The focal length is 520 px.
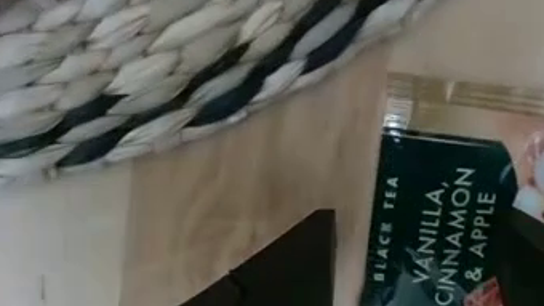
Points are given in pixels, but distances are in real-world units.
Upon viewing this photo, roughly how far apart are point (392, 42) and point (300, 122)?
0.024m

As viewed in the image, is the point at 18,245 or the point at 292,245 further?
the point at 18,245

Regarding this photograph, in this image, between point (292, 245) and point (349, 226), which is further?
point (349, 226)

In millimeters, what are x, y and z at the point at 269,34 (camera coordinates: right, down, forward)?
(0, -22, 97)

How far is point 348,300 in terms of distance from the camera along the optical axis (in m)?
0.112

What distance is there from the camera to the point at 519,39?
96 mm

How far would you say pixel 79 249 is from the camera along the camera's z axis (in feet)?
0.369

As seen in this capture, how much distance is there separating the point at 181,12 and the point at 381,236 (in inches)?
2.30

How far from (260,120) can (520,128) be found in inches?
2.08

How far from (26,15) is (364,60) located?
5.8 centimetres

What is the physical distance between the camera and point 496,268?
0.097m

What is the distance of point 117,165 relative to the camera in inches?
4.23

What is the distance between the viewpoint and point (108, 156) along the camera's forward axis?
0.106 meters

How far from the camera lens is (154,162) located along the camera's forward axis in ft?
0.348

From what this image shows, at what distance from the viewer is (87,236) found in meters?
0.112

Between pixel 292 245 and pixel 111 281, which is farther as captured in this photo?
pixel 111 281

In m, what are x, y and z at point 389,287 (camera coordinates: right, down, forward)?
(0.025, 0.029, 0.110)

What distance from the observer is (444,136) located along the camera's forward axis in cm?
10.1

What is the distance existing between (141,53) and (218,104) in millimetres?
16

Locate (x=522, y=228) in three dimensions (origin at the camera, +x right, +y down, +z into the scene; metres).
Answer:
(0.044, 0.014, 0.086)
